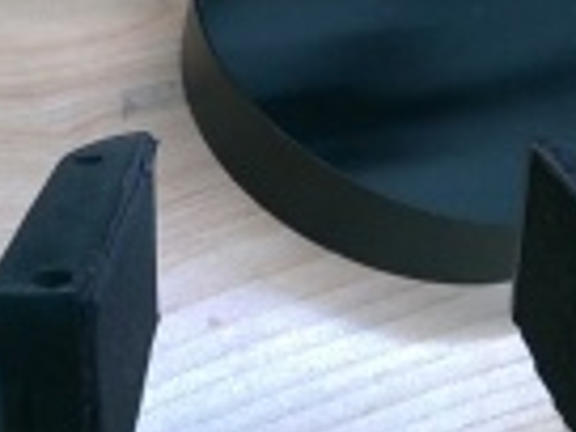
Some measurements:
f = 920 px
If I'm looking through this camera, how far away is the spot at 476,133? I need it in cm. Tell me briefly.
28.5 cm from the camera.
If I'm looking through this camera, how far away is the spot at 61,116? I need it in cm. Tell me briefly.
25.5 cm from the camera.
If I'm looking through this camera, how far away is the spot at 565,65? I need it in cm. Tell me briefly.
31.3 cm from the camera.
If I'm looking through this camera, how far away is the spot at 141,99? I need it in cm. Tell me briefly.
26.6 cm from the camera.
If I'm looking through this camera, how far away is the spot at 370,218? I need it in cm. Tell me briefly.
23.5 cm from the camera.
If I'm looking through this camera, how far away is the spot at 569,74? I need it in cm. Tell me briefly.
31.2 cm from the camera.
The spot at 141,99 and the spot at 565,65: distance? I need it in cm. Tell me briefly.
Best guess: 14.6 cm.
